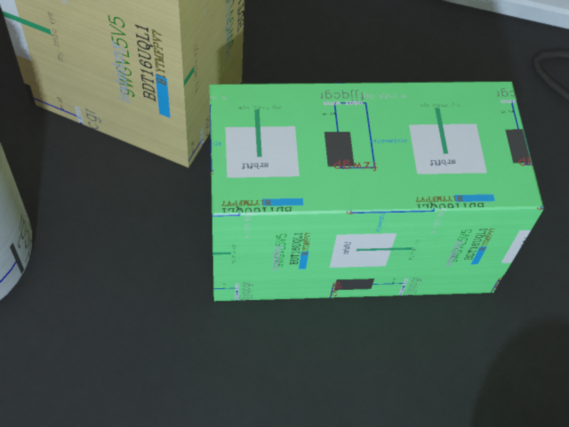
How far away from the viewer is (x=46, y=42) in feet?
1.313

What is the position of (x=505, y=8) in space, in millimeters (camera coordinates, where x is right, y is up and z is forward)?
(127, 118, 500)

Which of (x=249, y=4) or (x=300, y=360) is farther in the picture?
(x=249, y=4)

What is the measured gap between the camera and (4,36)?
0.475 m

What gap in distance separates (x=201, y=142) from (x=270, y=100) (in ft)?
0.279

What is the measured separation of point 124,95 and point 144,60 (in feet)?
0.114

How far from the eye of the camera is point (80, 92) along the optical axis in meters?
0.423

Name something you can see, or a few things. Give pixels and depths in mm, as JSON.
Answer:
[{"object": "box", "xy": [367, 189], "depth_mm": 345}]

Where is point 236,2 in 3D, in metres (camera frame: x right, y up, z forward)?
(-0.022, 0.099, 0.407)

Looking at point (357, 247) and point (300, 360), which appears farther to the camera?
point (300, 360)

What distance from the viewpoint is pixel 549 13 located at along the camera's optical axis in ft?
1.624

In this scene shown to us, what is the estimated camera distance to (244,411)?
375mm

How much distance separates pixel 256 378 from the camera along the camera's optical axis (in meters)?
0.383

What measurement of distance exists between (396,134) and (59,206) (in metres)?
0.170

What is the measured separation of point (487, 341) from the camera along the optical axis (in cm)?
39.8

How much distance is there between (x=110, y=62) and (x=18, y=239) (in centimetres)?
8.9

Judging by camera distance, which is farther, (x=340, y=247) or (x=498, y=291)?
(x=498, y=291)

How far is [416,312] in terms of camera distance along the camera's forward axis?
0.404 meters
